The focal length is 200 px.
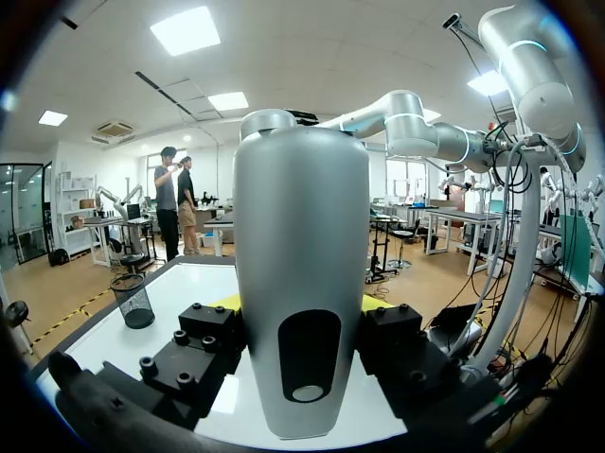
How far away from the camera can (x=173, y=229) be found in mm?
2171

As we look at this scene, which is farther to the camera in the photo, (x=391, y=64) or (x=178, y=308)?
(x=391, y=64)

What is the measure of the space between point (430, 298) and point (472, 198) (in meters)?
4.549

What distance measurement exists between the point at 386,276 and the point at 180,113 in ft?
14.121

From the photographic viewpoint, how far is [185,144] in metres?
4.431

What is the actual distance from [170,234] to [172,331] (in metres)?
2.320

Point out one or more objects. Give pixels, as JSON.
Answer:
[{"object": "probe", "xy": [301, 235]}]

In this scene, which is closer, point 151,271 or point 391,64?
point 391,64

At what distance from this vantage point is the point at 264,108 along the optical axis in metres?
3.195

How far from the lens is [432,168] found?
463.2 centimetres

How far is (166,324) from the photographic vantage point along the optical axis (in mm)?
309

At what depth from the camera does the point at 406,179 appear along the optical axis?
4.831 m

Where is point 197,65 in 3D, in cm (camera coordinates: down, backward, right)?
(-189.1, -153.3, -124.8)

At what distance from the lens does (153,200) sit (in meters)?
4.754

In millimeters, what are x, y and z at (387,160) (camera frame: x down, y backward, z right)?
(-1771, -4826, 2288)

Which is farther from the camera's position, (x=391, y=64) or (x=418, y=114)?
(x=391, y=64)

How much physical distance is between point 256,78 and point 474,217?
350.0 cm

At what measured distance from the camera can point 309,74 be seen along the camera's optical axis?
6.885 feet
